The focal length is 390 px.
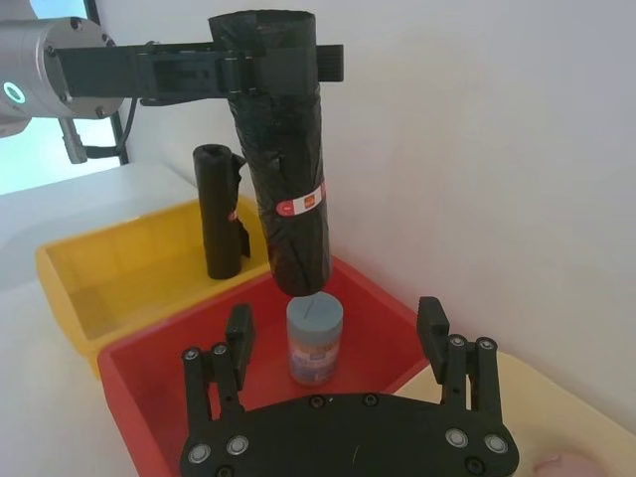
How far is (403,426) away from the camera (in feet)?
0.35

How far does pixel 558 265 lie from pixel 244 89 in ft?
0.85

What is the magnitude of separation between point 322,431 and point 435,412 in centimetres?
3.2

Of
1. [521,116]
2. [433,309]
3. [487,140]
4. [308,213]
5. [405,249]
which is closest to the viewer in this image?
[433,309]

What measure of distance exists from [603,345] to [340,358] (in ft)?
0.73

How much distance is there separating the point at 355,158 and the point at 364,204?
5.0cm

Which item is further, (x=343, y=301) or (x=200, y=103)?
(x=200, y=103)

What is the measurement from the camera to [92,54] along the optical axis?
0.619 feet

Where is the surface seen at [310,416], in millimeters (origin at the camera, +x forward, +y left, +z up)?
(111, 3, -51)

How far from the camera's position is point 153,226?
0.48 m

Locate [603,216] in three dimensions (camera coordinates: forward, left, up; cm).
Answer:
(25.6, -18.8, 1.5)

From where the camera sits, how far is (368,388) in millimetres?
371

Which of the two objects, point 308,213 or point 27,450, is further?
point 27,450

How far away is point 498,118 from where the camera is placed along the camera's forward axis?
0.941ft

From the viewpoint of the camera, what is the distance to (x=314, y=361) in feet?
1.12

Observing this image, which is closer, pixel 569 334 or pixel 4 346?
pixel 569 334

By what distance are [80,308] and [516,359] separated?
0.44 meters

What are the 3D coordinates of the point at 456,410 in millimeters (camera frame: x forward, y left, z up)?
(109, -38, -49)

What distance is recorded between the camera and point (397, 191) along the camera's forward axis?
38.5 cm

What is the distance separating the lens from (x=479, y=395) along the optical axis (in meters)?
0.13

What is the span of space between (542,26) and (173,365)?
1.275 ft

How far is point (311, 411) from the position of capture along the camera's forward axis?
0.11m

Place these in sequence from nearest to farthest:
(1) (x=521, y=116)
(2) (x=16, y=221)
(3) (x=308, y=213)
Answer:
(3) (x=308, y=213), (1) (x=521, y=116), (2) (x=16, y=221)
